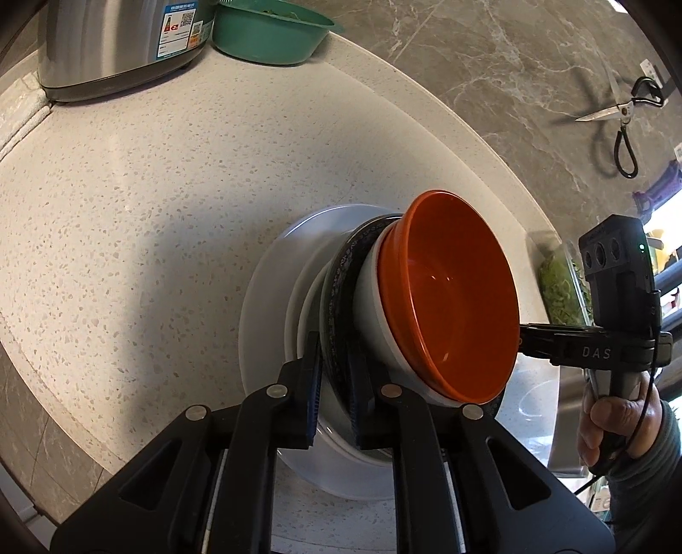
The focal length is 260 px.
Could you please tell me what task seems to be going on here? A stack of bowls and plates seems to be being handled with grippers on a countertop.
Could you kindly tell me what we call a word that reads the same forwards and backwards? A palindrome
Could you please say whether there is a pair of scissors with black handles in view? Yes, there is a pair of scissors with black handles in view.
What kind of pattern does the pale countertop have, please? Small speckles
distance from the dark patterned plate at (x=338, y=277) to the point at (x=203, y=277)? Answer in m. 0.096 m
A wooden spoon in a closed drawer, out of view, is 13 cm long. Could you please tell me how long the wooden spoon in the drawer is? The wooden spoon is 13 cm long.
